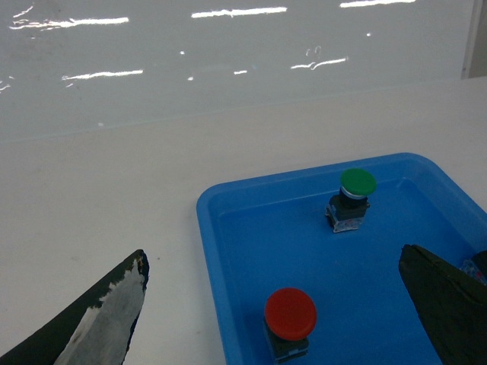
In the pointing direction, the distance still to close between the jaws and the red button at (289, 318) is 0.068 m.
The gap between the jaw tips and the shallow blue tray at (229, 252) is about 0.247 m.
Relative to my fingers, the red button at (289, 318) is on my right.
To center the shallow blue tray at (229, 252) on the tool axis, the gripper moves 0.032 m to the left and 0.161 m down.
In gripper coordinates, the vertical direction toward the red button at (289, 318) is down.
